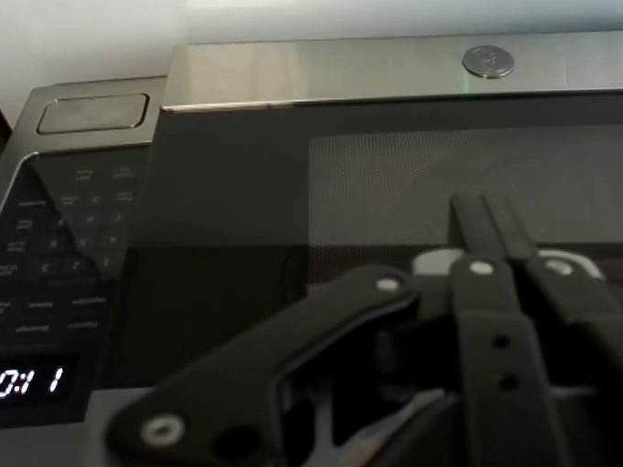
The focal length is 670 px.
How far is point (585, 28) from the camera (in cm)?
46.1
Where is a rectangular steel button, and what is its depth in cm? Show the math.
Location: (115, 112)
Endpoints: (42, 117), (144, 110)
Size in pixels = √((144 - 42)² + (117 - 110)²) = 102 px
Actual size ≈ 6.4 cm
Depth = focal length · actual size / size in pixels = 670 · 6.4 / 102 = 42.0 cm
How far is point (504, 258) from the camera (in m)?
0.14
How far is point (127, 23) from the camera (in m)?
0.44
